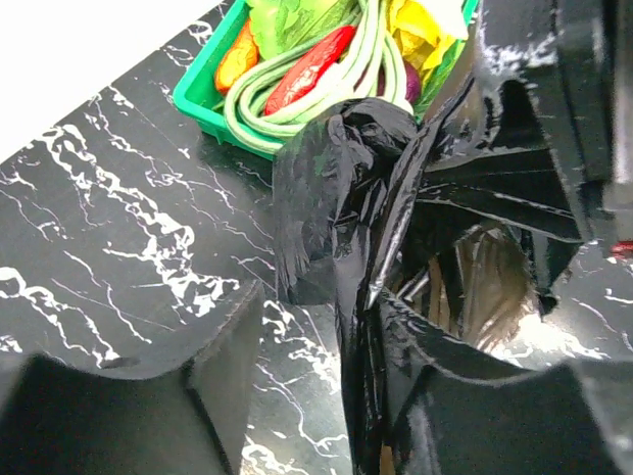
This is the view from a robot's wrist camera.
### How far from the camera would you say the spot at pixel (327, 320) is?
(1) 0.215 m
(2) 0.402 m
(2)

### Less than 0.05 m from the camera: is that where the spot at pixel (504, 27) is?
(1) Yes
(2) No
(2)

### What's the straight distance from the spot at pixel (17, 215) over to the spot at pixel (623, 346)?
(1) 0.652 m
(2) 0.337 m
(1)

